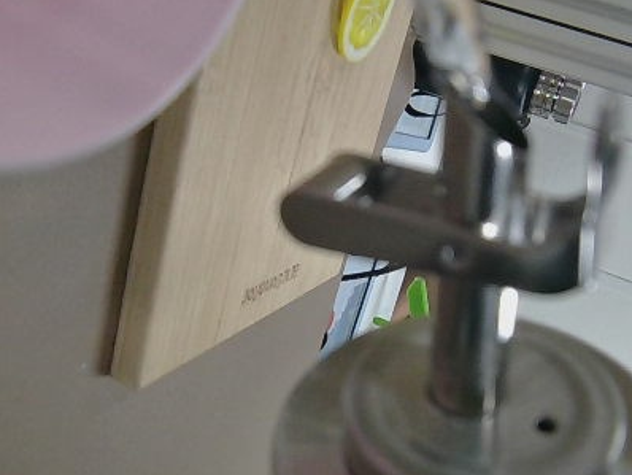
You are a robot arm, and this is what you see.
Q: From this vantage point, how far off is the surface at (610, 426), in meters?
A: 0.150 metres.
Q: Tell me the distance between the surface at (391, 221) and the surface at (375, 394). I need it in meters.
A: 0.040 metres.
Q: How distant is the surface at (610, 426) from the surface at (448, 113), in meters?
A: 0.074 metres.
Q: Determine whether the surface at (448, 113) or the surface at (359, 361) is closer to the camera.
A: The surface at (448, 113).
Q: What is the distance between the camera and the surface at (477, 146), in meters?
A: 0.139 metres.
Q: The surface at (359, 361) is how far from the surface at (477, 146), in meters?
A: 0.064 metres.
